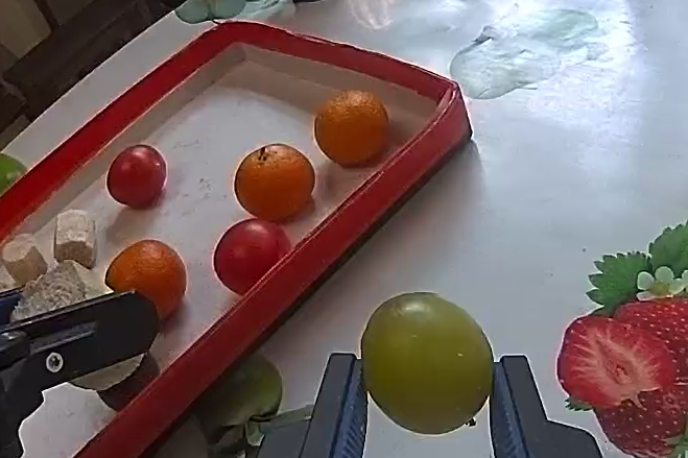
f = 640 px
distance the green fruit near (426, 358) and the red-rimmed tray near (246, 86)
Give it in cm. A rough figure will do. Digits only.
31
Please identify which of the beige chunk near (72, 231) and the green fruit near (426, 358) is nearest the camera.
green fruit
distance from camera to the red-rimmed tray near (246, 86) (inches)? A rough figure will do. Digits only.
15
